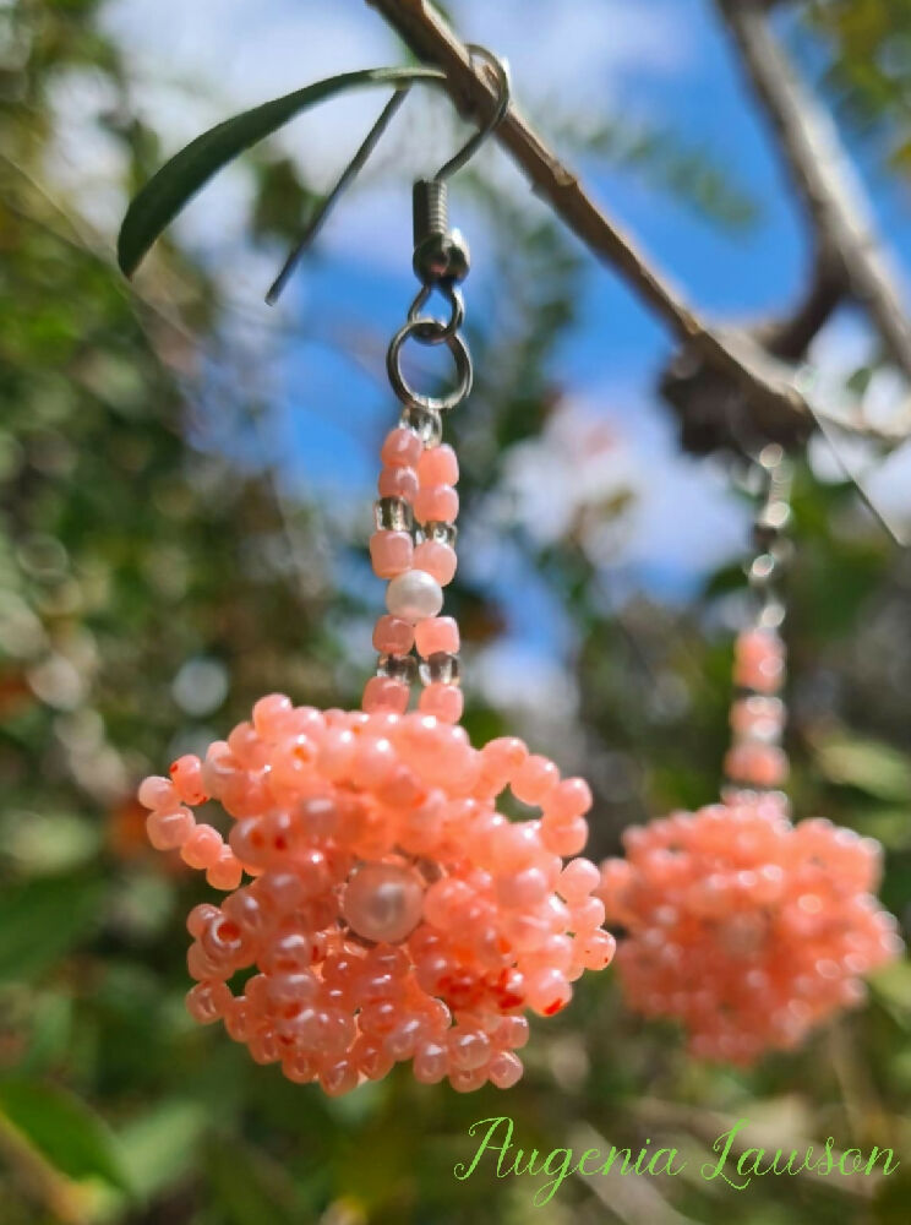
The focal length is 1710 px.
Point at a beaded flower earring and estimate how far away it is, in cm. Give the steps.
Position in the image: (389, 814)
Endpoints: (367, 1078), (478, 49)
Size in the image = sqrt((478 - 367)**2 + (1078 - 49)**2) = 1035 px
Physical size ~ 6.2 cm
Depth = focal length * physical size / size in the image = 1710 * 6.2 / 1035 = 10.2 cm
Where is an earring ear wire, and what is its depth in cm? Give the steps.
Position in the image: (425, 185)
Endpoints: (266, 295), (508, 82)
Size in the image = sqrt((508 - 266)**2 + (295 - 82)**2) = 322 px
Physical size ~ 2.0 cm
Depth = focal length * physical size / size in the image = 1710 * 2.0 / 322 = 10.6 cm
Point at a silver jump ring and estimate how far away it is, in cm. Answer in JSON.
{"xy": [440, 338], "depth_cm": 11.6}
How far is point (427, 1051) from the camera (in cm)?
10.2
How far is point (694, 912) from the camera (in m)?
0.141
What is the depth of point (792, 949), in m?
0.145
